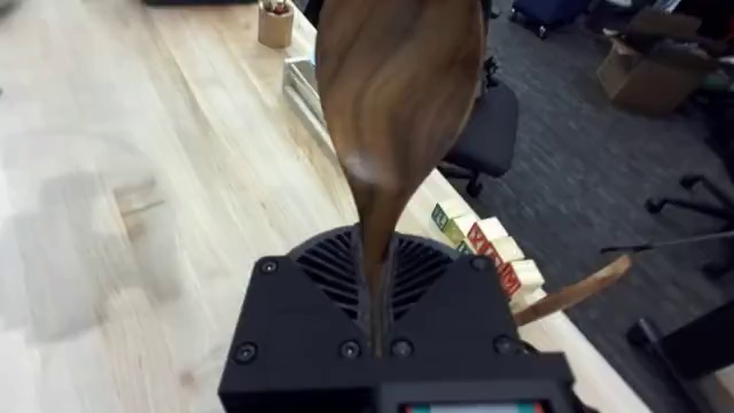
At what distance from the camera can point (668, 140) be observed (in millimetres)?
2652

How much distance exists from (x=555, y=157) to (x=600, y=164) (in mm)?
277

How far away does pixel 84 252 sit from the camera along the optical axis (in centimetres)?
42.5

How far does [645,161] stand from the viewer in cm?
242.6

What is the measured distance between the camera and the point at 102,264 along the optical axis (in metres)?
0.422

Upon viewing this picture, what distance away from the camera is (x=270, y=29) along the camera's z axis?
2.334ft

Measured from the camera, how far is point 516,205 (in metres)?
1.919

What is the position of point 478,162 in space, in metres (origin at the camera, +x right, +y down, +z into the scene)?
(0.323, -0.116, 1.271)

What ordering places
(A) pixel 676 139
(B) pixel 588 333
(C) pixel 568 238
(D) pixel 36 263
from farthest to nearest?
(A) pixel 676 139 > (C) pixel 568 238 > (B) pixel 588 333 > (D) pixel 36 263

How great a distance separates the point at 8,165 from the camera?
1.539ft

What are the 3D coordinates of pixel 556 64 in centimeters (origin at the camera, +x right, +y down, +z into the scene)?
(131.7, -97.0, 299.3)

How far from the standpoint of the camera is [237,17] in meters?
0.771

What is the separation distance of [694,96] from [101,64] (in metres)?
3.819

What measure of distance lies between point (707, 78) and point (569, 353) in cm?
306.2

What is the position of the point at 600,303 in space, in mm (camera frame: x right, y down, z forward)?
(902, 407, 1658)

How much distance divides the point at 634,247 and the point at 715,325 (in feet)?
1.849

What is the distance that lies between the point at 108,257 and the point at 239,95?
30.6cm

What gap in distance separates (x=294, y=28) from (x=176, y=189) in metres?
0.433

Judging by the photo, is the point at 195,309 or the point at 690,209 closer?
the point at 195,309

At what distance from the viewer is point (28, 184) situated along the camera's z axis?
0.460m

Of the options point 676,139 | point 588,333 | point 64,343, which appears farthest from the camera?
point 676,139

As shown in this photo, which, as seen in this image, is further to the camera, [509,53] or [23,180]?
[509,53]
